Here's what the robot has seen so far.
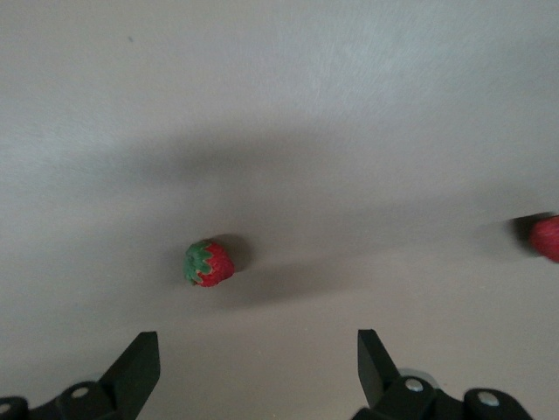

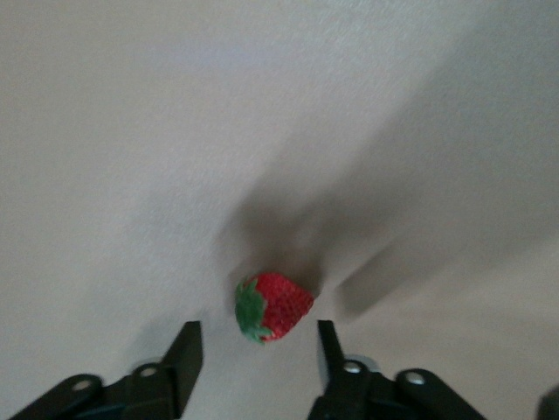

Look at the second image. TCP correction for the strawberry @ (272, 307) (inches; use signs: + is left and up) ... [-0.3, 0.8]
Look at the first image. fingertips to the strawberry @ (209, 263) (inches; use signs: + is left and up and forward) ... [1.4, 0.7, 2.4]
